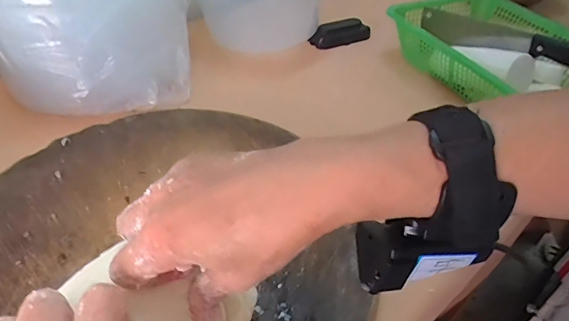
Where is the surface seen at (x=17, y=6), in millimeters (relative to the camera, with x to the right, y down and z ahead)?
(-282, -163, 451)

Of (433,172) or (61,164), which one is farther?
(61,164)

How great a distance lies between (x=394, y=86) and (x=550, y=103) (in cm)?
40.4

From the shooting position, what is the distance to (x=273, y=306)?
1.052 feet

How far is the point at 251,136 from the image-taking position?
0.47 metres

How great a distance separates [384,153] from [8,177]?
36.9 cm

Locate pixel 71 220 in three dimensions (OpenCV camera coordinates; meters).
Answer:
(-0.186, 0.052, 0.373)

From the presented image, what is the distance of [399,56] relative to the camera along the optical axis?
70.8cm

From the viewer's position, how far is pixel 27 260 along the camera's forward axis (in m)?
0.34

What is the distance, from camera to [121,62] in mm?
511

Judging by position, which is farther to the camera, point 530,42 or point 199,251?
point 530,42

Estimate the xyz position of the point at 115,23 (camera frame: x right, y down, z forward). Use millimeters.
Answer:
(-194, -157, 492)

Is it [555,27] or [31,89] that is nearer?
[31,89]

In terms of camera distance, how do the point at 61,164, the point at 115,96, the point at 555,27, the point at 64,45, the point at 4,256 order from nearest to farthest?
the point at 4,256
the point at 61,164
the point at 64,45
the point at 115,96
the point at 555,27

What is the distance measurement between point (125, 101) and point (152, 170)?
155mm

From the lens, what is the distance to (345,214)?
0.642 ft

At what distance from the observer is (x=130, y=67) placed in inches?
20.45

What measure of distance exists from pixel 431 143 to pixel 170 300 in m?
0.16

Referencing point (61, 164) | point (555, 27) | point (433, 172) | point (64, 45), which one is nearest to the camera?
point (433, 172)

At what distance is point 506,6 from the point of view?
27.57 inches

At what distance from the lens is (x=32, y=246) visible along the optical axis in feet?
1.14

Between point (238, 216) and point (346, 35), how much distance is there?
57.7 centimetres

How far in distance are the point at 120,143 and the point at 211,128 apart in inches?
3.77
